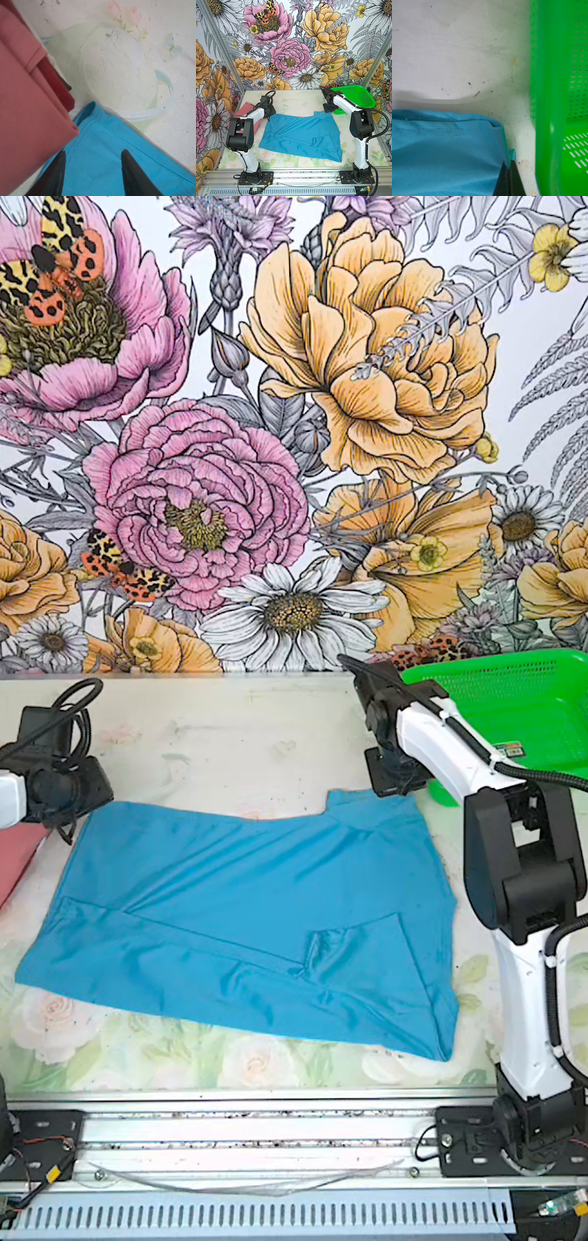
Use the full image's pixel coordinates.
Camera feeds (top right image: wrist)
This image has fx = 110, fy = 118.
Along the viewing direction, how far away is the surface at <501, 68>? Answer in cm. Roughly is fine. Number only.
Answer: 14
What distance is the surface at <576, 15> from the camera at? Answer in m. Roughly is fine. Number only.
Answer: 0.13
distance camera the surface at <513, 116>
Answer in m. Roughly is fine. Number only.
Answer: 0.15
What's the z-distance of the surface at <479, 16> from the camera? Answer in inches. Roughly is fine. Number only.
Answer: 5
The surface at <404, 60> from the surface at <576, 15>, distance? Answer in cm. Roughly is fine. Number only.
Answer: 20
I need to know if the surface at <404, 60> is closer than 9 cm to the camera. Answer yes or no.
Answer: no
